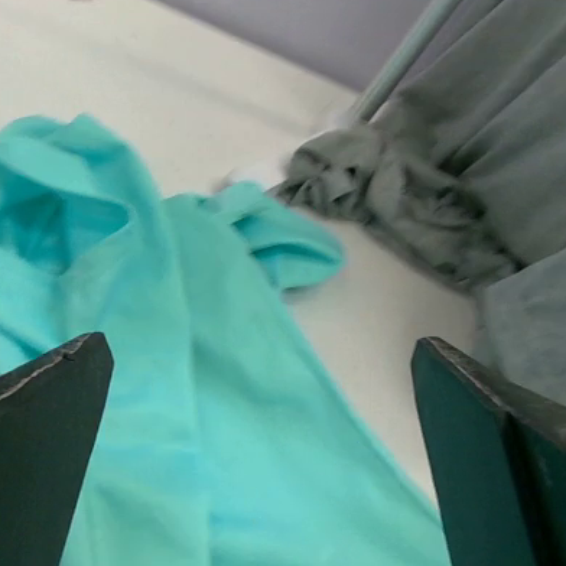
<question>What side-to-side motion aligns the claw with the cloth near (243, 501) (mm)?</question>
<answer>Left by 16 millimeters</answer>
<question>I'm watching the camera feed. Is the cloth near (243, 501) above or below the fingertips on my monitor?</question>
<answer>Below</answer>
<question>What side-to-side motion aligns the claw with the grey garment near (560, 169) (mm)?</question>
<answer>Right by 231 millimeters</answer>
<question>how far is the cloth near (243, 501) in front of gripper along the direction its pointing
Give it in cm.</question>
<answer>Approximately 2.7 centimeters</answer>
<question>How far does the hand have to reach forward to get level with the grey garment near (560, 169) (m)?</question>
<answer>Approximately 0.281 meters</answer>
